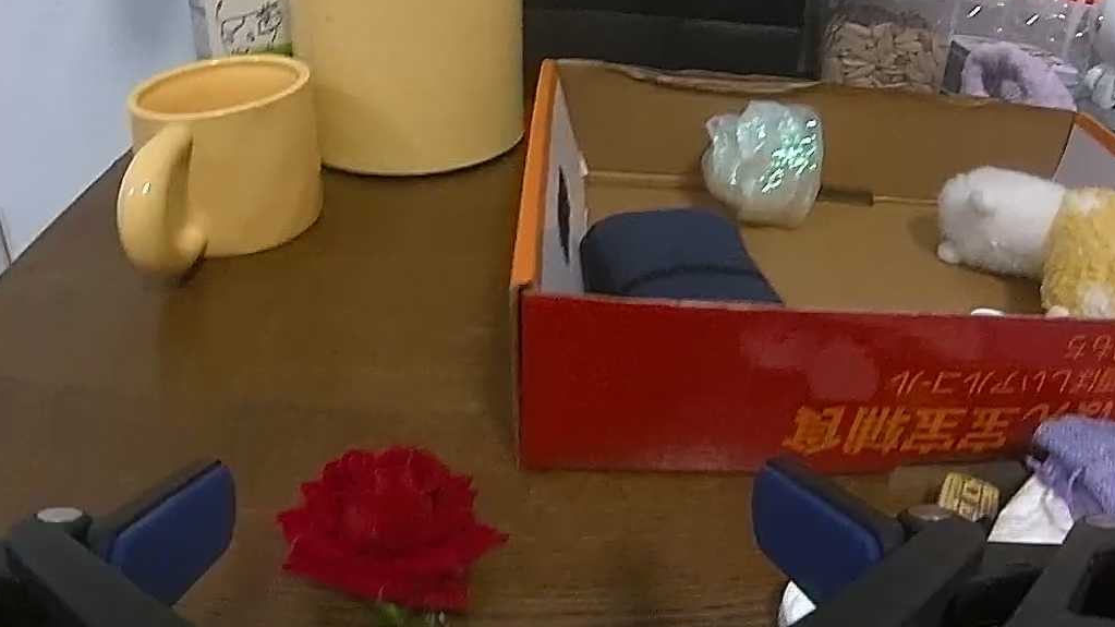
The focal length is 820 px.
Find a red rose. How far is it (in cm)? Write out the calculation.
Pixel: (388, 528)
Opposite edges: (301, 492), (481, 556)
Size in the image = √((481 - 301)² + (556 - 492)²) = 191 px
Actual size ≈ 5.4 cm
Distance from the camera = focal length × actual size / size in the image = 820 × 5.4 / 191 = 23.2 cm
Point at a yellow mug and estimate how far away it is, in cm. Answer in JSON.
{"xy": [225, 134], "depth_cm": 36.3}
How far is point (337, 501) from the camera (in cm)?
21.7
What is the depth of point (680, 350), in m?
0.235
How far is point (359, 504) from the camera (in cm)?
21.5
